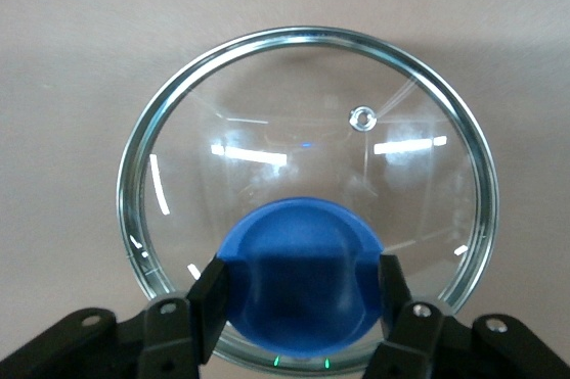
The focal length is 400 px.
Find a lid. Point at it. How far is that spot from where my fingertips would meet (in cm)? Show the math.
Where the fingertips would meet: pixel (305, 287), depth: about 16.4 cm
Lid: pixel (331, 115), depth: about 22.2 cm
Ahead = object depth - fingertip depth = 22.2 - 16.4 = 5.8 cm
Right of the fingertips: about 1.1 cm
Down from the fingertips: about -7.5 cm
Straight-line distance = sqrt(ahead^2 + right^2 + down^2) = sqrt(5.8^2 + 1.1^2 + (-7.5)^2) = 9.5 cm
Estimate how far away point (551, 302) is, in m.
0.257
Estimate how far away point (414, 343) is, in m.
0.095
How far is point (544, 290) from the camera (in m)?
0.256
